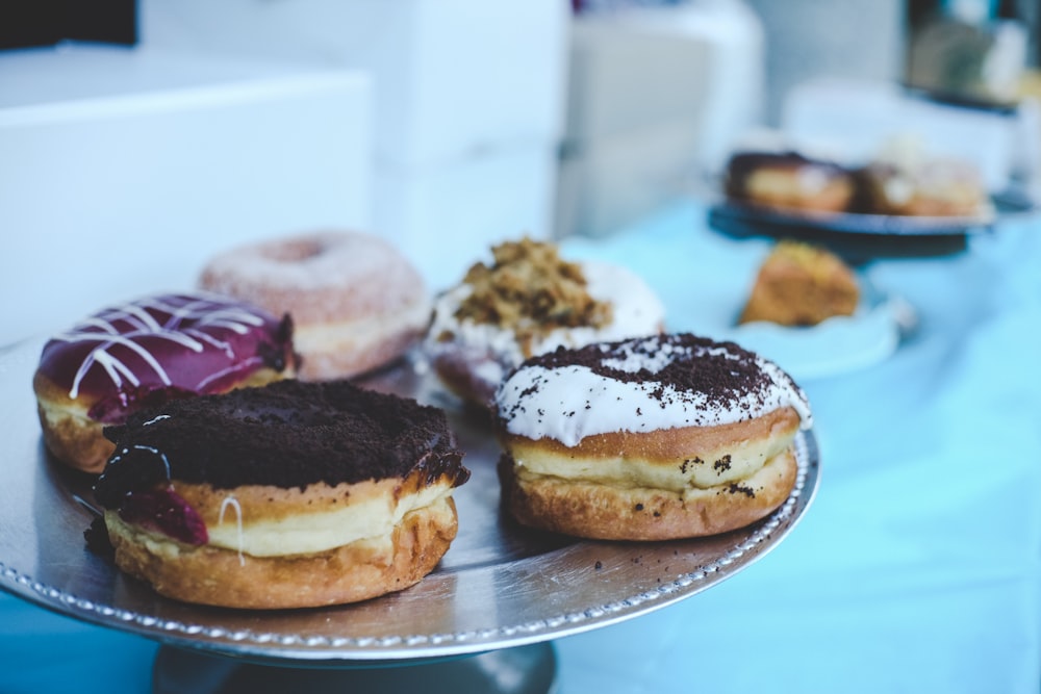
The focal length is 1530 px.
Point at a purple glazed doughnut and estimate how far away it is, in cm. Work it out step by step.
Position in the image: (151, 365)
Opposite edges: (36, 405), (288, 317)
Size in the image = √((288 − 36)² + (405 − 317)²) = 267 px
Real size ≈ 8.7 cm
Depth = focal length × real size / size in the image = 1530 × 8.7 / 267 = 49.9 cm
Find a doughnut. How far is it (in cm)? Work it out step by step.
Position in the image: (281, 496)
Opposite edges: (100, 503), (468, 474)
Size in the image = √((468 − 100)² + (503 − 474)²) = 369 px
Real size ≈ 10.1 cm
Depth = focal length × real size / size in the image = 1530 × 10.1 / 369 = 41.9 cm
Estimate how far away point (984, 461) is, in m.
0.626
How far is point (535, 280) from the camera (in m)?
0.585
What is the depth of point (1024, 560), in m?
0.552
